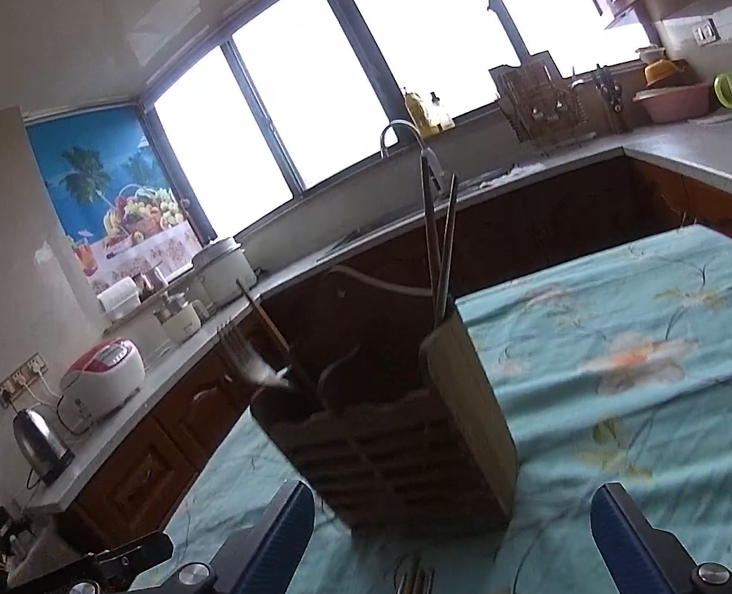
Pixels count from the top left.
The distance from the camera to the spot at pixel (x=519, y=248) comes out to 1.25 meters.
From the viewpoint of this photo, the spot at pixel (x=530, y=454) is 0.27 meters away.
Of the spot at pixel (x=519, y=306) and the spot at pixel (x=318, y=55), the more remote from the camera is the spot at pixel (x=318, y=55).
